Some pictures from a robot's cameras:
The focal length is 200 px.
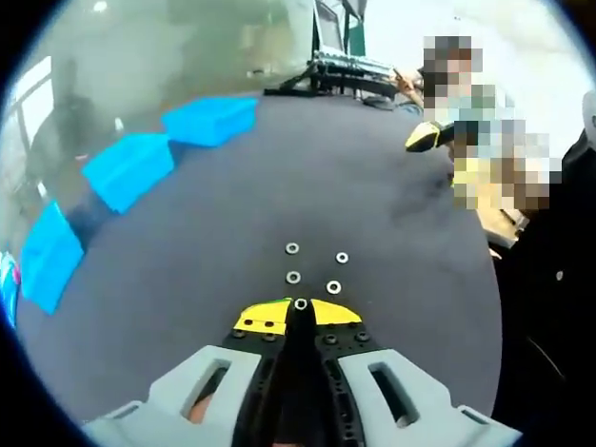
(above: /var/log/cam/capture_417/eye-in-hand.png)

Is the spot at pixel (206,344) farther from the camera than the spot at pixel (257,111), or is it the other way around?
spot at pixel (257,111)
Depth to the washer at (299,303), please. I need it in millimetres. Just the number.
126
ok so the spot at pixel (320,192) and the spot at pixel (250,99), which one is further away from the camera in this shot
spot at pixel (250,99)
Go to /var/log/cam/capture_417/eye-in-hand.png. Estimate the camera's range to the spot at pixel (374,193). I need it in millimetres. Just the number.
209
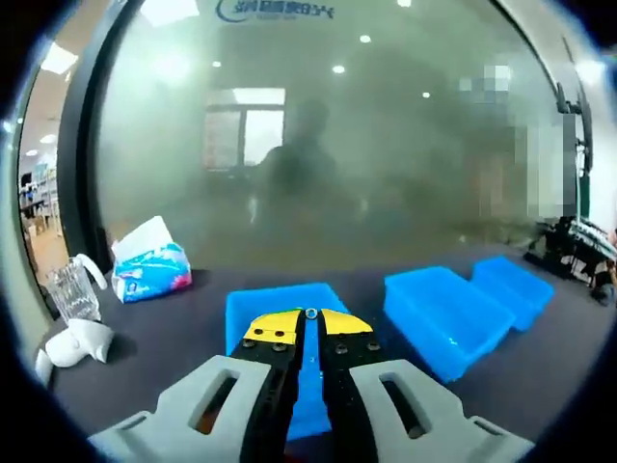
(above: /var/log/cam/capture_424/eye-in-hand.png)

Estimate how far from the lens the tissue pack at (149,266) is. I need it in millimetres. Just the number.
219
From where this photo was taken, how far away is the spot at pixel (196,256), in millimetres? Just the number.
337
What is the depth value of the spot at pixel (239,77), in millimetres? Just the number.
263
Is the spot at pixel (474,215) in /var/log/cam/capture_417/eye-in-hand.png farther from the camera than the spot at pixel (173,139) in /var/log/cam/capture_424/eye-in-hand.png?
No.
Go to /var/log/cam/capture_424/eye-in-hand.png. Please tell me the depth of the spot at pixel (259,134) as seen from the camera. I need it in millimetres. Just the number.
301
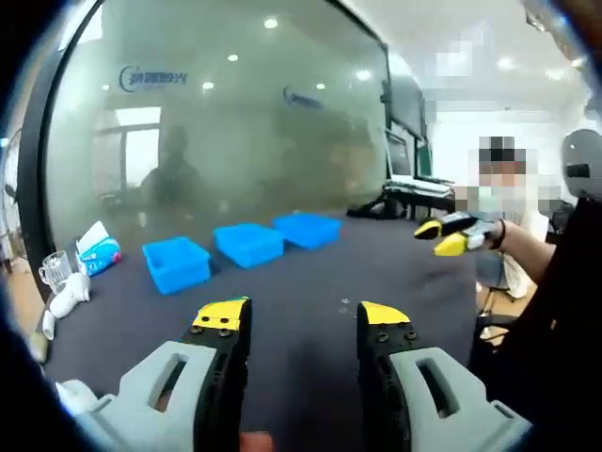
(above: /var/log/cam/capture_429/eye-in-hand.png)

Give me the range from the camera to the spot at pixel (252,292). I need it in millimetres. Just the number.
310
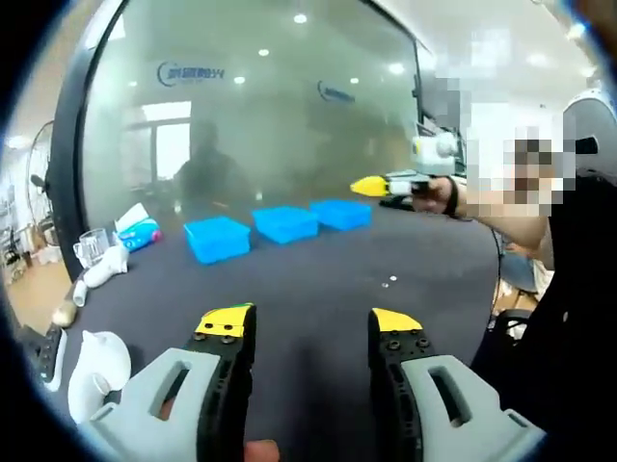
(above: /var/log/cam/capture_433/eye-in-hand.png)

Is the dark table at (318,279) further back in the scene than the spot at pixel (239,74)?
No.
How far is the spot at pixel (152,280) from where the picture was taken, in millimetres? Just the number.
273
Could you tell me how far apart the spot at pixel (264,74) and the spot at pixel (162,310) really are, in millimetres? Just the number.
770
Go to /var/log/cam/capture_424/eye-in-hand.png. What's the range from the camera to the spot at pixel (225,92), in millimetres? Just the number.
267
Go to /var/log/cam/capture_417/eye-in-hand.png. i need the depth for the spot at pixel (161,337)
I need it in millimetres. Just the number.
100
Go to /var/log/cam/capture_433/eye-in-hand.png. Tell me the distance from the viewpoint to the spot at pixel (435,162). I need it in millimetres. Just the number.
280
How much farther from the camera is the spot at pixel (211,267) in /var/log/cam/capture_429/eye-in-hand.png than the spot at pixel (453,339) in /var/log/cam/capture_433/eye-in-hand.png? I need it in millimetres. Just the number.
224
